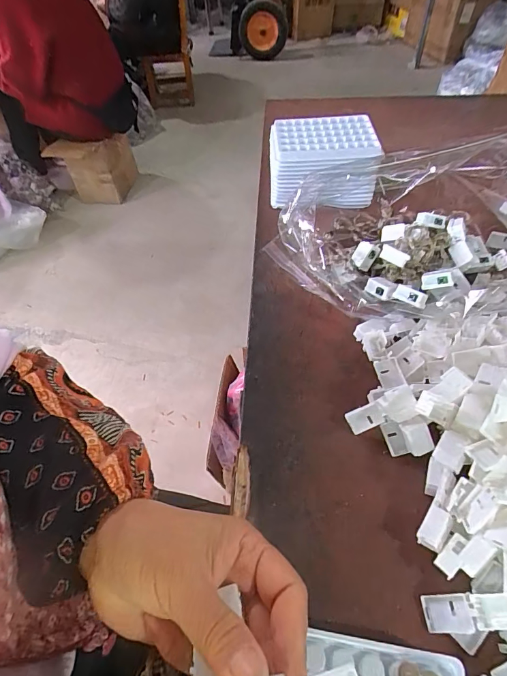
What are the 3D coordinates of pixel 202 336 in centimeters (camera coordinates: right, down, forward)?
(-17.4, -0.6, 130.3)

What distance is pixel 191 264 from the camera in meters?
1.544

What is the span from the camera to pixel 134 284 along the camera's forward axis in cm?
145.1

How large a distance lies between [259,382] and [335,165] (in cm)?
28.0

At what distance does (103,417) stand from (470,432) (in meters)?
0.272

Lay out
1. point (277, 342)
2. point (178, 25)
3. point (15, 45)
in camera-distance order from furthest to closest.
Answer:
point (178, 25) > point (15, 45) > point (277, 342)

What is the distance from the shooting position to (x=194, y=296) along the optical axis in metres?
1.440

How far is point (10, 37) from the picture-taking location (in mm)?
1240

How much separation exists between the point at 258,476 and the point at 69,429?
0.143 metres

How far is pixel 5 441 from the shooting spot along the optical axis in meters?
0.256

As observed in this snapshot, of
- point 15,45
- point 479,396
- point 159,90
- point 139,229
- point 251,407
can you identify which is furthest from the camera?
point 159,90

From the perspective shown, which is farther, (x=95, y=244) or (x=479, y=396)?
(x=95, y=244)

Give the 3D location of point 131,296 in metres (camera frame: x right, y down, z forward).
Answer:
(-0.453, -0.153, 1.434)

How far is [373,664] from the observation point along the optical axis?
0.698ft

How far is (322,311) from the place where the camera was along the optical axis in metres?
0.390

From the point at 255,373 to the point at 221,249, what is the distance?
128.4 cm

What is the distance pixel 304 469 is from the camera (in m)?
0.303

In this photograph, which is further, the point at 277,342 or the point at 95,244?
the point at 95,244

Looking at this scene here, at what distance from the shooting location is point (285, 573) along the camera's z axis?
198 millimetres

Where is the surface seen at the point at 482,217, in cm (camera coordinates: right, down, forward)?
(26.5, -14.0, 44.6)

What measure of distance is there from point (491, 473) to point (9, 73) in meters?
1.771

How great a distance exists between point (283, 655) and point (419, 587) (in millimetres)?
133

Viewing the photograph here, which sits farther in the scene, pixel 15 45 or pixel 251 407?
pixel 15 45
